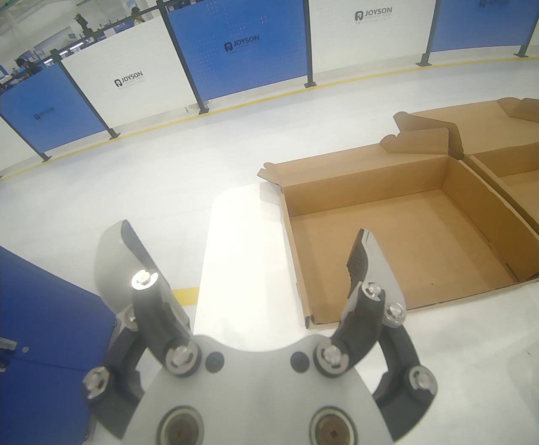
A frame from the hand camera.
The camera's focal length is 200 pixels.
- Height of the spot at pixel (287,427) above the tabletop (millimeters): 246
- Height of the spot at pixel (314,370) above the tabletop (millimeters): 240
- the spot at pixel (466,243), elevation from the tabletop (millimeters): 0
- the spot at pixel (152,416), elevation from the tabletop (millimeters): 248
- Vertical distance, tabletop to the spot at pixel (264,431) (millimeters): 247
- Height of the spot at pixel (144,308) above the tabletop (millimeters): 247
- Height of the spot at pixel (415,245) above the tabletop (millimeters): 0
